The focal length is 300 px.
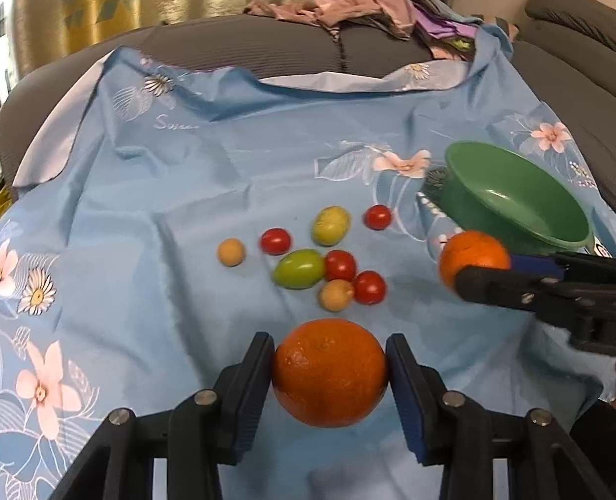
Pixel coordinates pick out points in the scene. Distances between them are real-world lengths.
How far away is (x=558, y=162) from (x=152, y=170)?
0.830m

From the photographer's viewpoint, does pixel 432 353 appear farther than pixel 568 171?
No

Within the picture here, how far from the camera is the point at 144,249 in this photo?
249mm

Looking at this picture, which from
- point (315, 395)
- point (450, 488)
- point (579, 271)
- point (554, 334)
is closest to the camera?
point (450, 488)

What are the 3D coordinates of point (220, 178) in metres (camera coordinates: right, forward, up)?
(-0.096, 0.316, 0.078)

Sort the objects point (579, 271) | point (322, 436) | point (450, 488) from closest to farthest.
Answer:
point (450, 488), point (579, 271), point (322, 436)

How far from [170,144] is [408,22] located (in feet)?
1.935

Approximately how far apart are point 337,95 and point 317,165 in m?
0.330

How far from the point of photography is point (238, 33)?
47.3 cm

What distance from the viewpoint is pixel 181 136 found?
428mm

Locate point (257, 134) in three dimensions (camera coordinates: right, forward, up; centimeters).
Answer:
(-8.3, 45.6, 18.6)

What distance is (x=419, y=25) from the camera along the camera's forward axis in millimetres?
563

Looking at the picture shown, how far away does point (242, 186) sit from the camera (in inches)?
12.37

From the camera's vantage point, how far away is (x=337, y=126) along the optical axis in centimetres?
48.9

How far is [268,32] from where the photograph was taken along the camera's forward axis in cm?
49.7

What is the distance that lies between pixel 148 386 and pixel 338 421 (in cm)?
16.1

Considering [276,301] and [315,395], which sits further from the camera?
[276,301]

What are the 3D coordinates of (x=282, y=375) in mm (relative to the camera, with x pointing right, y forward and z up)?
(-9, 99, -44)

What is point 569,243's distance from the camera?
208 millimetres

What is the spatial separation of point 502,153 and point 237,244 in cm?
36.7

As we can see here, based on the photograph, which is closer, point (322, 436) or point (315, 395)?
point (315, 395)

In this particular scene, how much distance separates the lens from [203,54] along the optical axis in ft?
1.466

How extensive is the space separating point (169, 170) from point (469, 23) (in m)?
0.799
